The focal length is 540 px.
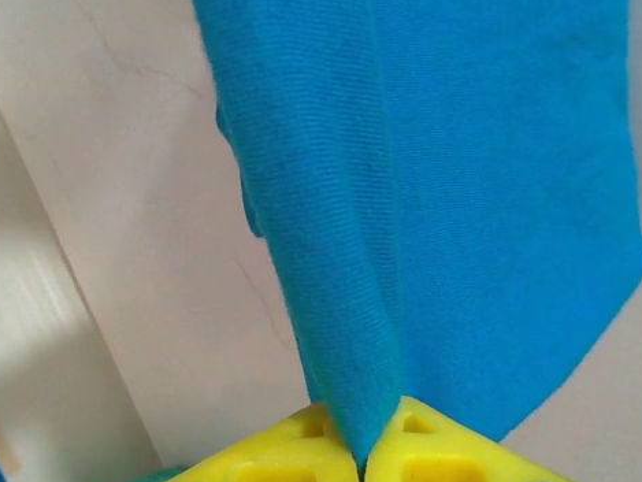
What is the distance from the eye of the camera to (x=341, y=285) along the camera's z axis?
0.07 m

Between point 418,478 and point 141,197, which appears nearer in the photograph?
point 418,478

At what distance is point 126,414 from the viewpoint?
62.6 centimetres

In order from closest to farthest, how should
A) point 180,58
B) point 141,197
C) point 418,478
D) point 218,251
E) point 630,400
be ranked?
point 418,478
point 630,400
point 180,58
point 218,251
point 141,197

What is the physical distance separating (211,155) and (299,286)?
31.6cm

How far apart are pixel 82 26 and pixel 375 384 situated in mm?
434

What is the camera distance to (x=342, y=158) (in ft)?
0.23

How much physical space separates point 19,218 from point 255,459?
607mm

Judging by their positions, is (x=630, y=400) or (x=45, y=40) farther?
(x=45, y=40)

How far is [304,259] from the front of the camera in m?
0.07

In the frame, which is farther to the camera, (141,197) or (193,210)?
(141,197)

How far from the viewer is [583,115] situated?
18.2 centimetres

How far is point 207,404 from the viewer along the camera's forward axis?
49.8 cm

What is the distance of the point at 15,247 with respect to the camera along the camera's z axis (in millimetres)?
584

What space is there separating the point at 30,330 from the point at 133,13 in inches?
14.49

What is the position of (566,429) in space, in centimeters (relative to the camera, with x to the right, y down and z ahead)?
(12.4, 9.5, 26.5)

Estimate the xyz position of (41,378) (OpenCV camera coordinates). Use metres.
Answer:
(-0.290, 0.143, 0.578)

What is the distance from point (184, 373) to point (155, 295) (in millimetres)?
78

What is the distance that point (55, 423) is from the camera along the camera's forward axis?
579 mm

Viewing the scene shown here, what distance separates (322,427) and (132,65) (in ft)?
1.23

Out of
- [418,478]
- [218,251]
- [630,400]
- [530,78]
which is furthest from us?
[218,251]

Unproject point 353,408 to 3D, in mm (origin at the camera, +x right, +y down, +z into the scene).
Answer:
(5, 23, 74)

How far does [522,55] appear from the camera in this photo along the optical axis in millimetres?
170
